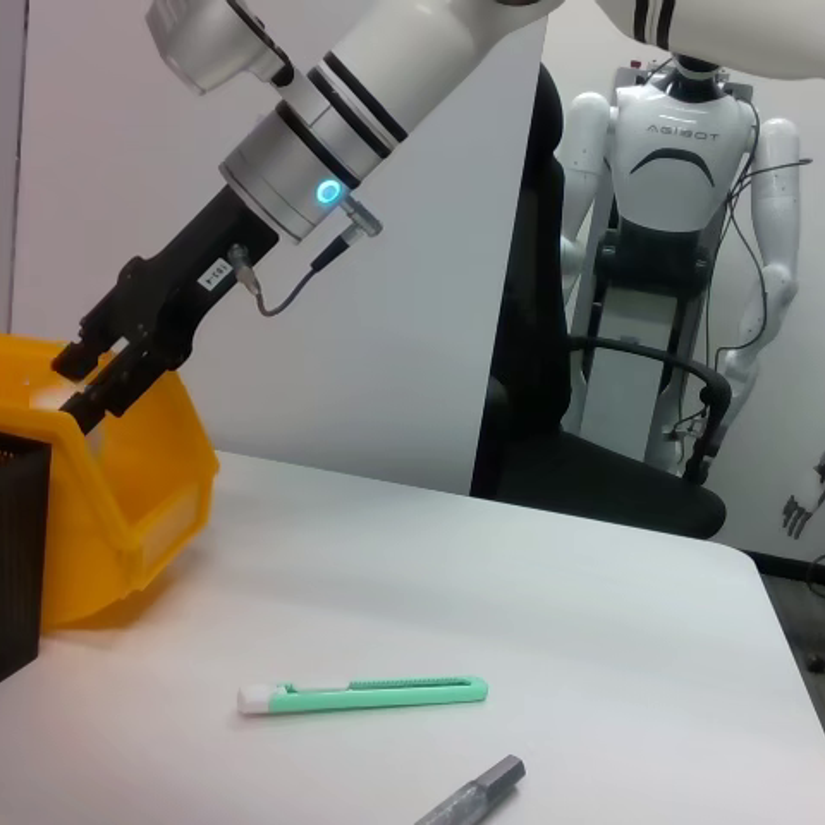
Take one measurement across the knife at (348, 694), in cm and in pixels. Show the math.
True span ≈ 12.5 cm
Edges: (237, 701), (486, 687)
Span in pixels = √((486 - 237)² + (701 - 687)²) = 249 px
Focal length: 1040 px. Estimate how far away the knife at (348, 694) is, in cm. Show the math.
Depth = focal length × true span / span in pixels = 1040 × 12.5 / 249 = 52.2 cm
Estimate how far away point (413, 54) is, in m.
0.53
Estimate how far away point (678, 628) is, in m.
0.66
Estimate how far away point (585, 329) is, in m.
2.67
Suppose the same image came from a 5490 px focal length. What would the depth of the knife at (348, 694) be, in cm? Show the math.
Depth = focal length × true span / span in pixels = 5490 × 12.5 / 249 = 275.6 cm
